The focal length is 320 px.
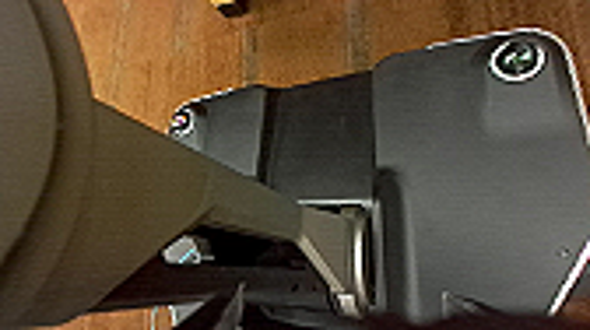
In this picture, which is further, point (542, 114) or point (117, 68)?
point (117, 68)

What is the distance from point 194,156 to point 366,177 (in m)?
0.329

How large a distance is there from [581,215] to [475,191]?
0.322ft

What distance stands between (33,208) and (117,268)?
0.165ft

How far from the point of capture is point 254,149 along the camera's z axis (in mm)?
525

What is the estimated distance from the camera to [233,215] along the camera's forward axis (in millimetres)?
190

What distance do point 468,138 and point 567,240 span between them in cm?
14.5

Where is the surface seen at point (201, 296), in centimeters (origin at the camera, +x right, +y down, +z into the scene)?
(-5.4, 7.7, 18.6)

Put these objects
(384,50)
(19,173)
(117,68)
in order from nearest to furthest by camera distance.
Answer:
(19,173) → (384,50) → (117,68)

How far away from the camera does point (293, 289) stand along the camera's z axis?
27.0cm

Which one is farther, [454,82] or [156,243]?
[454,82]

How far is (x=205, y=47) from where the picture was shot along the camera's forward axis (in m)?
1.041

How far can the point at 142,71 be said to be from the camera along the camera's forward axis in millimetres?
1152

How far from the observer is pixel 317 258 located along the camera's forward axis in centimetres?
28.4

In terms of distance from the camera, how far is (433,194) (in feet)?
1.264

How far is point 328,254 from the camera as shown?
29.4cm

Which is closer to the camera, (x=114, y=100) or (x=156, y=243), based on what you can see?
(x=156, y=243)

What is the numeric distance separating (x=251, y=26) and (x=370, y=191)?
0.752m

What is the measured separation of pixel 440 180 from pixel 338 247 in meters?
0.169

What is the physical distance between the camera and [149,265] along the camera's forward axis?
16.3 centimetres

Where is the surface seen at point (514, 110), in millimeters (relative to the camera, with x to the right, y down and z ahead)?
(265, -66, 382)

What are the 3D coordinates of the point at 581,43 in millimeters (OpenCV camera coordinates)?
(547, -232, 604)

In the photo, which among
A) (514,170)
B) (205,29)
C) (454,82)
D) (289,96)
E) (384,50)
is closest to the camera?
(514,170)
